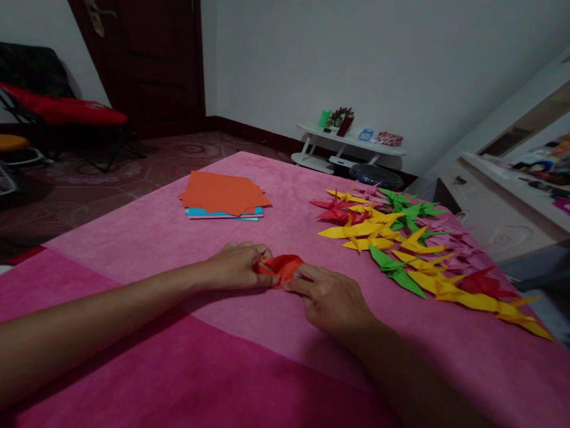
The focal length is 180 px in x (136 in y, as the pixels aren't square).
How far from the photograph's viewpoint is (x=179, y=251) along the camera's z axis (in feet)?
0.948

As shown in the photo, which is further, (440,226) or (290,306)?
(440,226)

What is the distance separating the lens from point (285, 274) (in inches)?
11.54

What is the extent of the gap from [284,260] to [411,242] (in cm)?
30.5

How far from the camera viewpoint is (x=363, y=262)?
365mm

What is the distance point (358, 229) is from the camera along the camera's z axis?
400mm

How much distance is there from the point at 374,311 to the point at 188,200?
0.431 m

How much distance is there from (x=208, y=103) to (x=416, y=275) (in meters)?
2.834

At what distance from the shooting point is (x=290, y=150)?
2.453 meters

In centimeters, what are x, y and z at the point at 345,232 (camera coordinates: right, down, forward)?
(12.9, 5.3, 40.3)

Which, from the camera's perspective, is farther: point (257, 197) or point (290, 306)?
point (257, 197)

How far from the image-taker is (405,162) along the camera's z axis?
186.2 centimetres

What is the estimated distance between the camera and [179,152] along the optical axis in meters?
1.802

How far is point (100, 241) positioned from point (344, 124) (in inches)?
72.00

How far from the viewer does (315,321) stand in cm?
22.4

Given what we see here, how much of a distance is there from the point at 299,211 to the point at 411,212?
0.975ft

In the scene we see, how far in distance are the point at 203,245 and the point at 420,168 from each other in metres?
2.154

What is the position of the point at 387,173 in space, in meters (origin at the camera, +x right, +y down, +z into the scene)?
(0.660, -0.350, 1.210)

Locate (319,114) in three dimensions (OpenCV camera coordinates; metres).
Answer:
(0.330, -1.291, 1.792)

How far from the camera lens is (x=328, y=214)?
0.437 meters
